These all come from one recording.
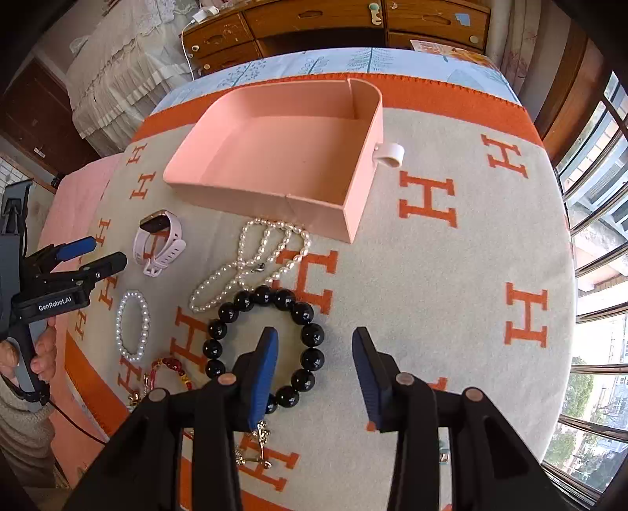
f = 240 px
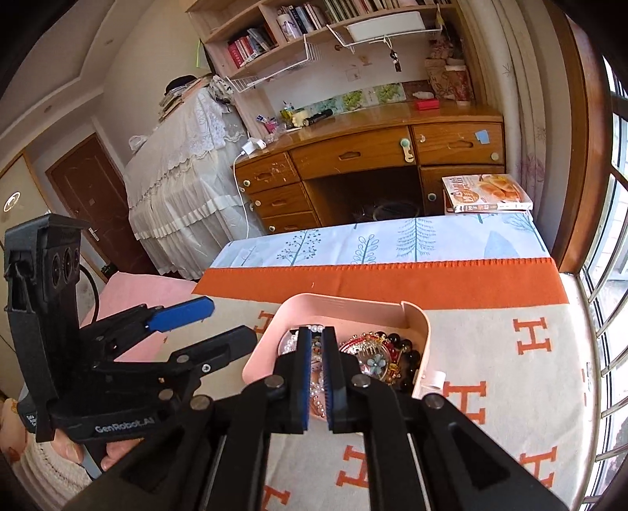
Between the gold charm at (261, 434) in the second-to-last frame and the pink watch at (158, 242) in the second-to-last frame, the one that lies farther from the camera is the pink watch.
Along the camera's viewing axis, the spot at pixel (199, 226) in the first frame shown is 20.5 cm out.
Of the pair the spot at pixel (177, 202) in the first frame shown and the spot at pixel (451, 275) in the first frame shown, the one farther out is the spot at pixel (177, 202) in the first frame shown.
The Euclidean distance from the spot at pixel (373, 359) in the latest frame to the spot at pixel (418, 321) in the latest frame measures 5.9 cm.
